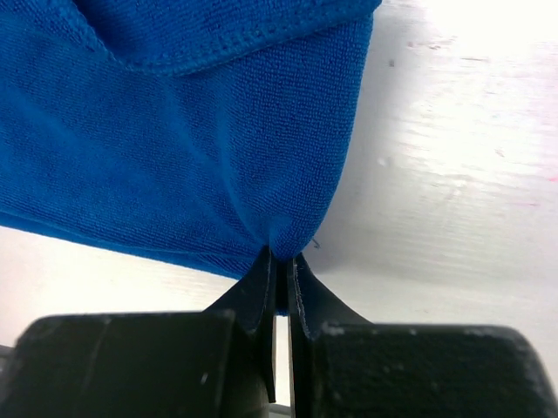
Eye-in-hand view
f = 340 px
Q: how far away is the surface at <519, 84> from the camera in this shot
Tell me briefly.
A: Approximately 11.8 centimetres.
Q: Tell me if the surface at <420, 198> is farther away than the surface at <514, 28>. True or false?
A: True.
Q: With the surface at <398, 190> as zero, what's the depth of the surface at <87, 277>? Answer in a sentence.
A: I'd say 6.1 centimetres.
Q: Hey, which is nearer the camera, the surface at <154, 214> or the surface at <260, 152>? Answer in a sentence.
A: It looks like the surface at <260, 152> is nearer.
